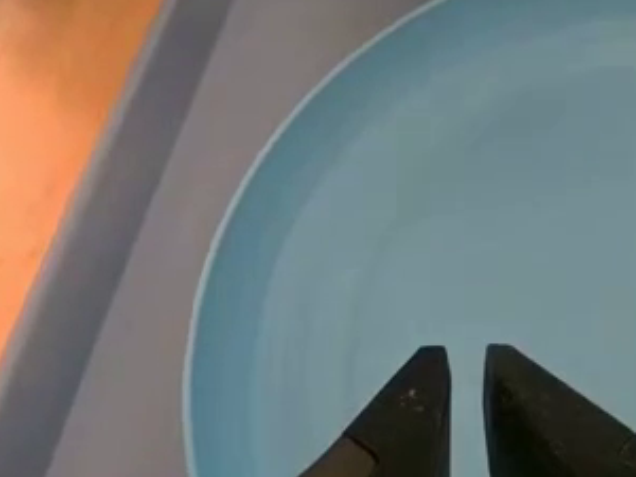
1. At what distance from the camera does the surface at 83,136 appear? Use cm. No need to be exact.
33cm.
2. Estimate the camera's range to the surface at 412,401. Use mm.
83mm.
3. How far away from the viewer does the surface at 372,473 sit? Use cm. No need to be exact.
6cm.
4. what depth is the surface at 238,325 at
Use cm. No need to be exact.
22cm.
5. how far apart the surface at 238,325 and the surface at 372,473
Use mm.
154mm.
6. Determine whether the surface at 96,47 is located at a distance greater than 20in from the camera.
No.
